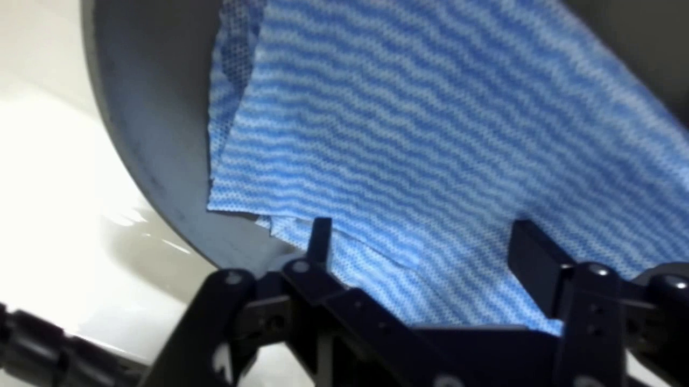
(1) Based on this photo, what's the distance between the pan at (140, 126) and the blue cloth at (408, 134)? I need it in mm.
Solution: 93 mm
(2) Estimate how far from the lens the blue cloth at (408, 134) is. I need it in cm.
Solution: 15.2 cm
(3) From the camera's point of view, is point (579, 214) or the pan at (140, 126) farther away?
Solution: Point (579, 214)
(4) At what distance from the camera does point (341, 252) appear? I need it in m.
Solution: 0.181 m
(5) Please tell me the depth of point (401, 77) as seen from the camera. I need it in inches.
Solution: 5.5 in
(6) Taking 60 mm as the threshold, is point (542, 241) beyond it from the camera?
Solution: Yes
